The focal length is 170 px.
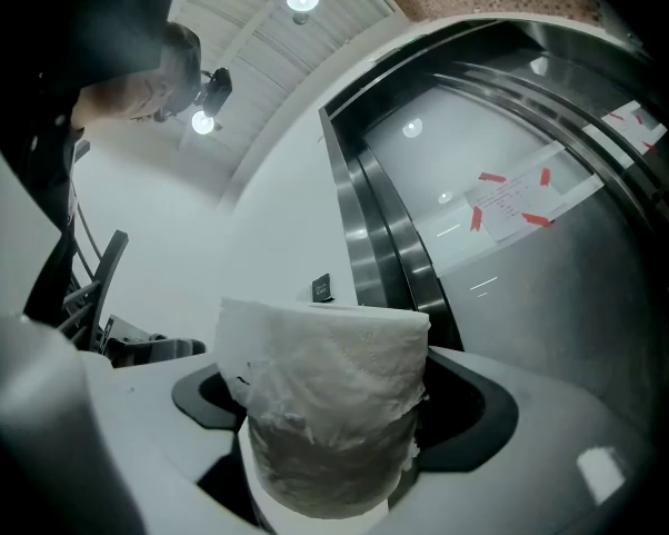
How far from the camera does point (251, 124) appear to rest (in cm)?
328.6

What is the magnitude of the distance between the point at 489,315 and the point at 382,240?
0.393 meters

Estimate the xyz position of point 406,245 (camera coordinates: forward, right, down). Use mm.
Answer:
(598, 269, -84)

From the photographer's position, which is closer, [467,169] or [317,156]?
[467,169]

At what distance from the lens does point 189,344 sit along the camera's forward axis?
114 millimetres

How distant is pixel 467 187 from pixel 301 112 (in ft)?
12.753

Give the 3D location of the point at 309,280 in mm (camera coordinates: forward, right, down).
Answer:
(643, -97, 52)

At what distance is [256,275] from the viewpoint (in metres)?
1.084

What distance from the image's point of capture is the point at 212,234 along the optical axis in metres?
3.304

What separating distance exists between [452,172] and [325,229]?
584 millimetres

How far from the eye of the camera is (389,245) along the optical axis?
575mm

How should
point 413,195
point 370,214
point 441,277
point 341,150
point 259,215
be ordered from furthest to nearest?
1. point 259,215
2. point 341,150
3. point 413,195
4. point 370,214
5. point 441,277

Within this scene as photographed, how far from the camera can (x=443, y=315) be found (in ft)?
1.440

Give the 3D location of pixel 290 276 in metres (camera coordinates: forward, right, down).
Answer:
(0.755, -0.201, 0.041)

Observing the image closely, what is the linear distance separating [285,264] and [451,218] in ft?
2.478

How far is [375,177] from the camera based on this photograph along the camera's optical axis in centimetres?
82.8

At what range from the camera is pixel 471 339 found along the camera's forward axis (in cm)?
37.0

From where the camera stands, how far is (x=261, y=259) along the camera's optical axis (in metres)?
1.091

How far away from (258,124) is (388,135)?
435.6cm

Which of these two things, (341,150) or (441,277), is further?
(341,150)

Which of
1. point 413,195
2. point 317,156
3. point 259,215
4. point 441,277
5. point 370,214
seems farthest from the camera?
point 259,215

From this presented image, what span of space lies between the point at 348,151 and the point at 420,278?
0.806 metres
